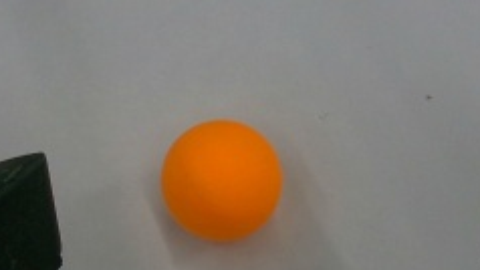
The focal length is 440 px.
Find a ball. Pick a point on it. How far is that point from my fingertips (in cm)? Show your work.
Where the fingertips would meet: pixel (276, 200), depth ≈ 11.2 cm
Ball: pixel (220, 180), depth ≈ 13.5 cm
Forward = object depth - fingertip depth = 13.5 - 11.2 = 2.3 cm
Right of the fingertips ≈ -1.5 cm
Down from the fingertips ≈ -0.5 cm
Straight-line distance = √(forward² + right² + down²) = √(2.3² + (-1.5)² + (-0.5)²) = 2.8 cm
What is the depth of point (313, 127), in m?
0.18
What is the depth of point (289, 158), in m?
0.17
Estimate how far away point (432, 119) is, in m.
0.18
